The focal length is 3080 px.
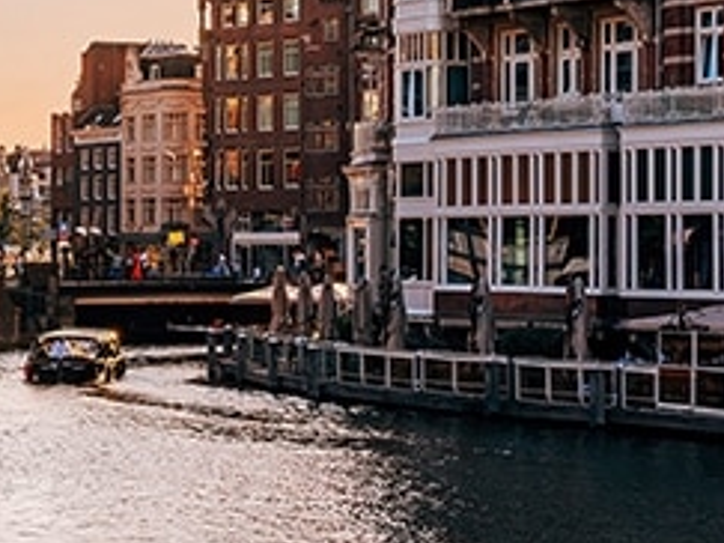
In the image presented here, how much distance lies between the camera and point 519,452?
69.6 metres

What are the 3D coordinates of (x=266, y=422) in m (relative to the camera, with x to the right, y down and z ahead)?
(-2.43, 3.82, 79.00)

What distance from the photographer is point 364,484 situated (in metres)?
61.4

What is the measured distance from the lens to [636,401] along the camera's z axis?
76.6 m

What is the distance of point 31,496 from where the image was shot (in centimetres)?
5929

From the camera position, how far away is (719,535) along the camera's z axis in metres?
52.8

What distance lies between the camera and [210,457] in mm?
67845

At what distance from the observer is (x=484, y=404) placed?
266ft

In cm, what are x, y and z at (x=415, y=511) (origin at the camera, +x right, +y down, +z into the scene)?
(91, 431, 5645)

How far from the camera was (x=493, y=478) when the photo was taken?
2481 inches

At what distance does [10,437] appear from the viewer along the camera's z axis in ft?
246
